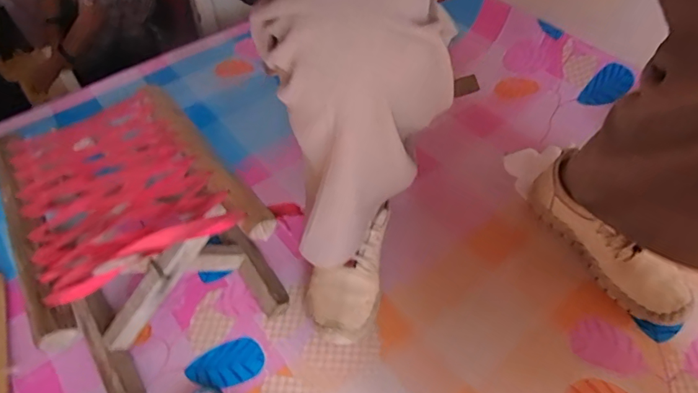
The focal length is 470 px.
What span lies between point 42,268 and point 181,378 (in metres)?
0.20

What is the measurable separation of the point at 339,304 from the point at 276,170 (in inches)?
10.75

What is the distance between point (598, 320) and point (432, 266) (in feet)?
0.68

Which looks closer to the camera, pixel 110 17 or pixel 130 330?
pixel 130 330

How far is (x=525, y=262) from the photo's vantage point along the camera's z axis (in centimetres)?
64.2

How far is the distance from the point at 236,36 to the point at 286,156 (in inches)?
13.26

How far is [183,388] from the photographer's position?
0.52m

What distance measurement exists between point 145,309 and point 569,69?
0.73 m

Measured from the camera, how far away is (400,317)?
1.908ft

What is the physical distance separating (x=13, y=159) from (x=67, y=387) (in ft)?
0.83

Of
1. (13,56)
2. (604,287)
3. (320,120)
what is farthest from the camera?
(13,56)

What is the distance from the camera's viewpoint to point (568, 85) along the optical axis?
78.7 cm

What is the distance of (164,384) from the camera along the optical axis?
0.52 m

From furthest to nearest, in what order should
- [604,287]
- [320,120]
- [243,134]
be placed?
[243,134] > [604,287] > [320,120]

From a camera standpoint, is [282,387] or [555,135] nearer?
[282,387]

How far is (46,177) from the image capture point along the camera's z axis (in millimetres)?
483

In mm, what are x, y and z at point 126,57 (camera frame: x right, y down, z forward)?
(-741, -463, 1552)

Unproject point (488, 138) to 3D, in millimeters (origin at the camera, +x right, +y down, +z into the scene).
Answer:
(243, -101, 828)

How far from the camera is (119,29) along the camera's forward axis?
1518 millimetres

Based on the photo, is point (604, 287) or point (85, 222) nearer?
point (85, 222)

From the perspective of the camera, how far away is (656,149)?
0.45m

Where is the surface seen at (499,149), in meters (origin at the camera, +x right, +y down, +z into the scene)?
(0.258, -0.080, 0.813)

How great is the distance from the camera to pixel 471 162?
82.5cm
